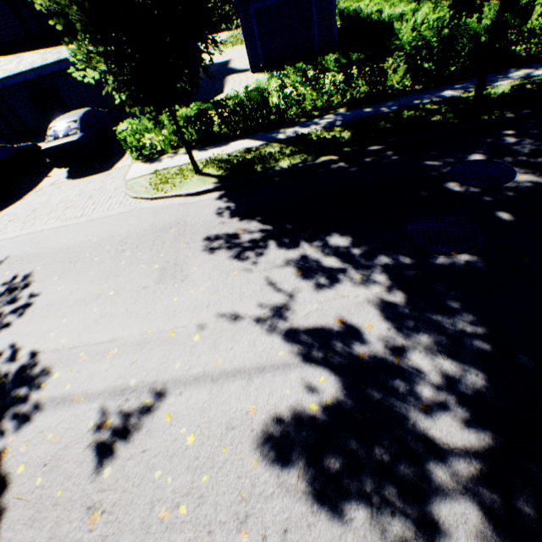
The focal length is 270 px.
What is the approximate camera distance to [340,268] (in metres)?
4.64

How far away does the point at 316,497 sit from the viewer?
2.68 metres

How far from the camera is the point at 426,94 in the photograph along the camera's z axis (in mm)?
8703

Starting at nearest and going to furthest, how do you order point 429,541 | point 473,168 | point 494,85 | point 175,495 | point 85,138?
point 429,541 → point 175,495 → point 473,168 → point 494,85 → point 85,138

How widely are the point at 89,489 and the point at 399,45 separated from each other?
13038mm

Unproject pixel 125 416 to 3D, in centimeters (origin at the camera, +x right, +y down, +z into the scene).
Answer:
(-197, 197, 368)

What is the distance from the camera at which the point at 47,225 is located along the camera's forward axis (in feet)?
27.0

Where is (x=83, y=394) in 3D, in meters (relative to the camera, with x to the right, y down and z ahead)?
(-2.80, 1.84, 4.05)

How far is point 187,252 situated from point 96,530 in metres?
4.36

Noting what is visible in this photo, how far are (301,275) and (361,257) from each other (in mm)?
1094

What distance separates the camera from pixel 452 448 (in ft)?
8.89

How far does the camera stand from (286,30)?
1545 centimetres

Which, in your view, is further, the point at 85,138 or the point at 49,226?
the point at 85,138

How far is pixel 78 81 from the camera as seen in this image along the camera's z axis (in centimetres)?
1652

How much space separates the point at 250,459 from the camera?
302 cm

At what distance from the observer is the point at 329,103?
33.1 feet

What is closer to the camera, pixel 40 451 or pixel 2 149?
pixel 40 451

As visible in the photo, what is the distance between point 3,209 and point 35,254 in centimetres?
479

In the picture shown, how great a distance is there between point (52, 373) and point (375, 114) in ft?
33.8

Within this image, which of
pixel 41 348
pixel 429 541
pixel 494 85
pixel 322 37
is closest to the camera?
pixel 429 541

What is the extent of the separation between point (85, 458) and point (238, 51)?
3162cm

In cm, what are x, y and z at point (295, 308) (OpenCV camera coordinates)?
(39, 59, 426)

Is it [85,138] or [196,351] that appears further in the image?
[85,138]
